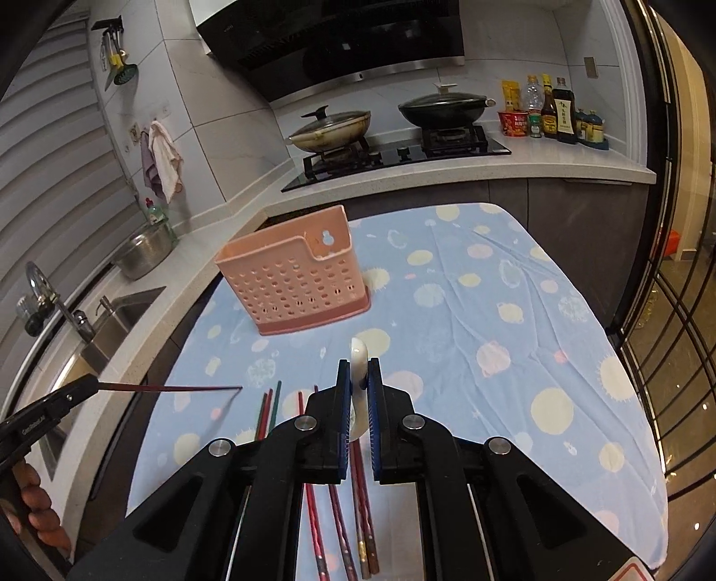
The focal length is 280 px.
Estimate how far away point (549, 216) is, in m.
0.65
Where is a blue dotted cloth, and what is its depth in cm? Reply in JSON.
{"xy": [473, 323], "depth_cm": 32.9}
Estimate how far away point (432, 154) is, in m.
0.76
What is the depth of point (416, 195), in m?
0.71
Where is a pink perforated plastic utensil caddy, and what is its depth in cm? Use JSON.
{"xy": [294, 273], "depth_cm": 34.8}
